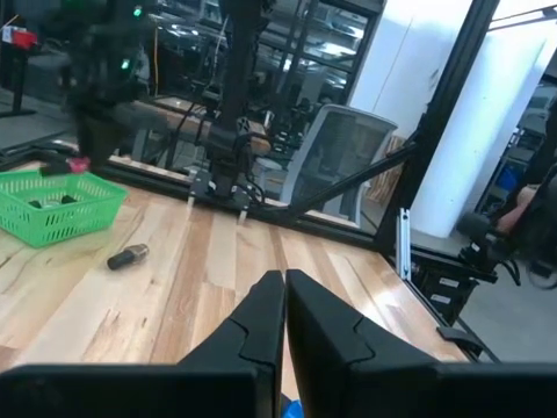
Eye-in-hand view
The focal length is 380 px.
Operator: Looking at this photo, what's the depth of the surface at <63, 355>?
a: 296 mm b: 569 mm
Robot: a
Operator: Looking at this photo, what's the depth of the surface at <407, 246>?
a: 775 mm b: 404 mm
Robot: a
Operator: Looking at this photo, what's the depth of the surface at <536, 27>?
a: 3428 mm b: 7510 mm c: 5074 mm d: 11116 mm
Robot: a
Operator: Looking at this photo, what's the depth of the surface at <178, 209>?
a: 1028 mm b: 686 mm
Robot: b
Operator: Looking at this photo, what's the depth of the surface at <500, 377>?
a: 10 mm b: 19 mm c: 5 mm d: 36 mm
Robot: d
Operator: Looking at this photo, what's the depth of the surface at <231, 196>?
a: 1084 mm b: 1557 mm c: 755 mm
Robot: c
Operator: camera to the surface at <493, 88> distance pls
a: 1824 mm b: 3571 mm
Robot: b
